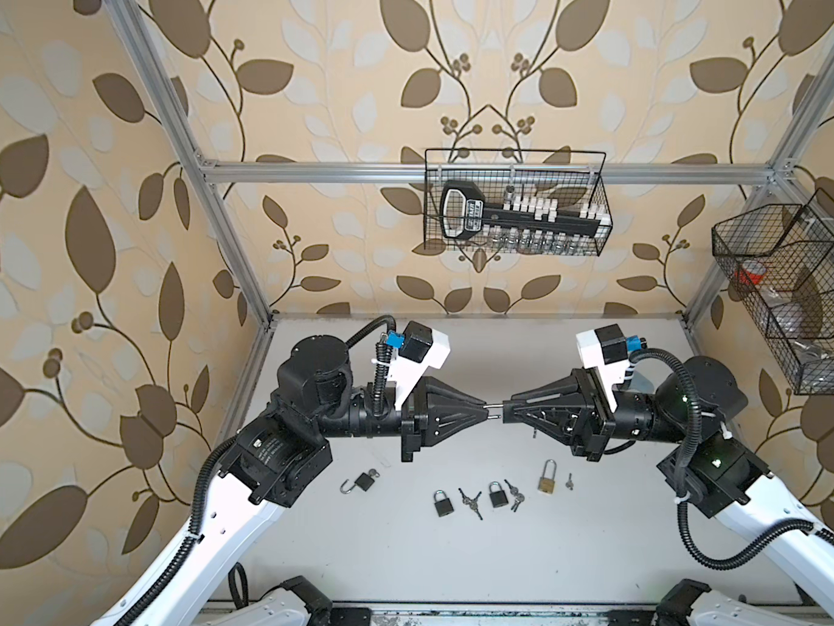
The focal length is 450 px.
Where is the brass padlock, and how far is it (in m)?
(545, 485), 0.919 m
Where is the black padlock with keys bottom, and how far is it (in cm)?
(444, 506), 89.3 cm
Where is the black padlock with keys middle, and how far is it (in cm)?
(497, 497), 90.7 cm
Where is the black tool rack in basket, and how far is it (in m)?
(466, 211), 0.861 m
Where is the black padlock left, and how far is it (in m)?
(364, 481), 0.934 m
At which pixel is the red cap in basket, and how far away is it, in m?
(750, 272), 0.892 m
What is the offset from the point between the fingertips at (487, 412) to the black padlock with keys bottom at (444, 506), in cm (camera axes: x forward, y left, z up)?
36.7, 5.6, -22.9
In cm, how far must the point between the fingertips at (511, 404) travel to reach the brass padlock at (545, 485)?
46.2
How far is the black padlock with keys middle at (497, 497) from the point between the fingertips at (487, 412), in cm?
44.0
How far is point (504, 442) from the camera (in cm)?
52.3
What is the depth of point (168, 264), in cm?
87.1
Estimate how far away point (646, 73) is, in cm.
81.5
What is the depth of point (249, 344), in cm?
123.6
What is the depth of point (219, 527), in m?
0.41
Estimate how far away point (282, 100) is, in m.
0.85
